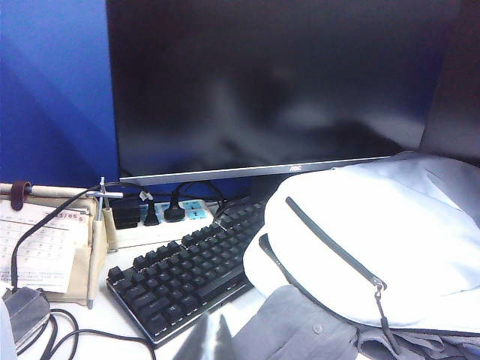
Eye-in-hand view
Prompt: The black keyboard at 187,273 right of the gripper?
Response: nope

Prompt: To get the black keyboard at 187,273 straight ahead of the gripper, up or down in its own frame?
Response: down

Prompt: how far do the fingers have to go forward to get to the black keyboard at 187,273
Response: approximately 312mm

